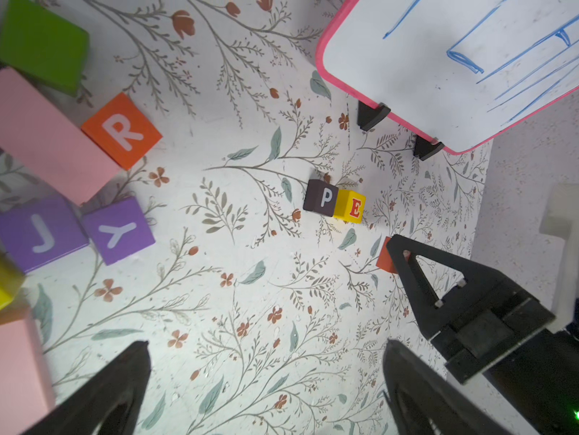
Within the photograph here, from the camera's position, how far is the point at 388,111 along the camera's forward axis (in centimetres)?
25.9

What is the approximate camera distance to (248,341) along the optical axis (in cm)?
22.6

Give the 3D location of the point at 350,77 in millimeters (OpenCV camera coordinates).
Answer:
(53, -116, 218)

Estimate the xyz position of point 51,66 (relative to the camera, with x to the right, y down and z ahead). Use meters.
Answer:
(-0.117, -0.070, 0.110)

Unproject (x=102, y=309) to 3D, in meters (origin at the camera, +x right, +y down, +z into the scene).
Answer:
(-0.121, 0.055, 0.149)

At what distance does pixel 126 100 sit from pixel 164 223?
75 mm

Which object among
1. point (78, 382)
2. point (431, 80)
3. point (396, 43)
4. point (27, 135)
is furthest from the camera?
point (431, 80)

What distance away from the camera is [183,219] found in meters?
0.174

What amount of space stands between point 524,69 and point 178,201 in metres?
0.357

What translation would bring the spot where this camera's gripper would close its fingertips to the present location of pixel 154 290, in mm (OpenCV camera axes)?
(-90, -1, 72)

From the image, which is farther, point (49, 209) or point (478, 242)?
point (478, 242)

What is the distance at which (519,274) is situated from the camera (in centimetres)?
57.2

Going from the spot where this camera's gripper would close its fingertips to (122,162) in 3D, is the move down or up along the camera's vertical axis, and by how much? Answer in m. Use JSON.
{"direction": "up", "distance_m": 0.080}

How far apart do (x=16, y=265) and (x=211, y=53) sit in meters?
0.168

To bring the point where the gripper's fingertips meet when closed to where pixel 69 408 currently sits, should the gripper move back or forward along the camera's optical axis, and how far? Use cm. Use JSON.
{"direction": "back", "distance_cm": 3.6}

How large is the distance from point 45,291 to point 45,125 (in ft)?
0.287

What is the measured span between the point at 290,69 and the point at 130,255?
0.189 meters

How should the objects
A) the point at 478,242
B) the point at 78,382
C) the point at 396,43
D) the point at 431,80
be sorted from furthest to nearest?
the point at 478,242
the point at 431,80
the point at 396,43
the point at 78,382

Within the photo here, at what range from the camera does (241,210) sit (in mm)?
203

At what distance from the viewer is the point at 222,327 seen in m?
0.207

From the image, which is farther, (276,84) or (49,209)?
(276,84)

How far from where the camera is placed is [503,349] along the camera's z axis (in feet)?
0.538

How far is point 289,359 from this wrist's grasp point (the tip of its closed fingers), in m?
0.195

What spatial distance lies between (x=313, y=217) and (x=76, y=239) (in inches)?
7.62

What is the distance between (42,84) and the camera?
116mm

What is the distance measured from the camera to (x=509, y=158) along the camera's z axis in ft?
1.968
